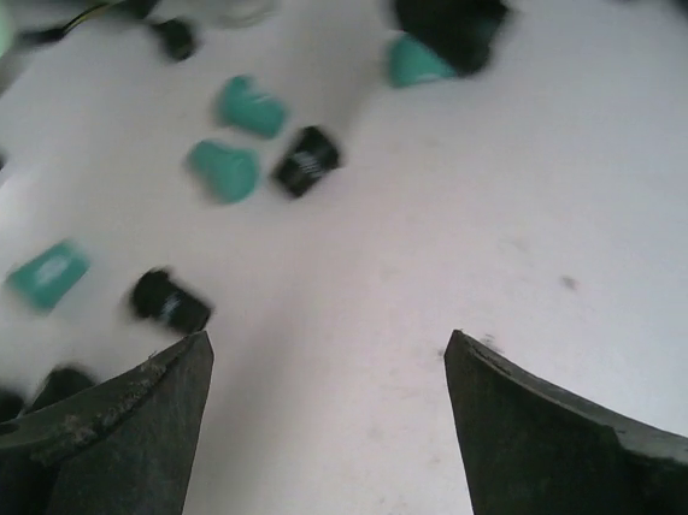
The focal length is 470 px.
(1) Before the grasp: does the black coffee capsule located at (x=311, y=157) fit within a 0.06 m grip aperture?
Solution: Yes
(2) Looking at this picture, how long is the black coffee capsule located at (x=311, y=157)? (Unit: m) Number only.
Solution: 0.044
